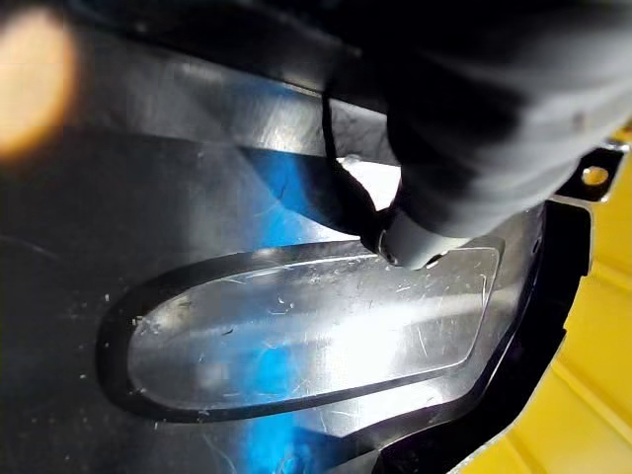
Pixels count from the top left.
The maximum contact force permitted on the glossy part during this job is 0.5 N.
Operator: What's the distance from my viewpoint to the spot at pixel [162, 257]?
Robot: 7.8 cm
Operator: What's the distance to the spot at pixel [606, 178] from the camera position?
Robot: 11.7 cm
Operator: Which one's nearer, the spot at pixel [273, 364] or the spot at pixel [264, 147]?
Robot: the spot at pixel [264, 147]
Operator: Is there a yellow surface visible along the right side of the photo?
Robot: Yes, a yellow surface is visible along the right side.
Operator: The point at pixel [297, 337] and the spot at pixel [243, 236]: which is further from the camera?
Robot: the point at pixel [297, 337]
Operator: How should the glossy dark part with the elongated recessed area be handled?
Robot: It should be handled gently and kept from rubbing against hard objects, so that its shiny surface is not scratched further.
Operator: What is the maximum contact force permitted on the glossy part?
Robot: 0.5 N.
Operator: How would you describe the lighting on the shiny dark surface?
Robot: The lighting is harsh and uneven, with bright glare and deep shadows on the surface.
